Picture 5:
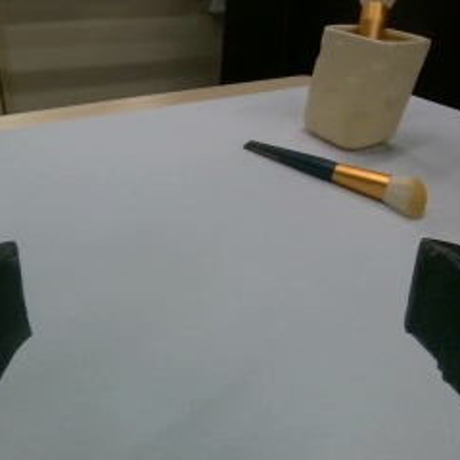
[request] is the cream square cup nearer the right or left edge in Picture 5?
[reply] right
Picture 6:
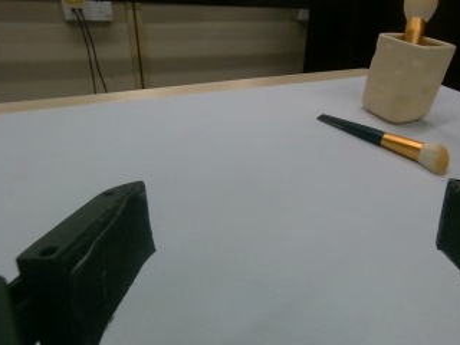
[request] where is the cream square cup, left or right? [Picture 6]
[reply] right
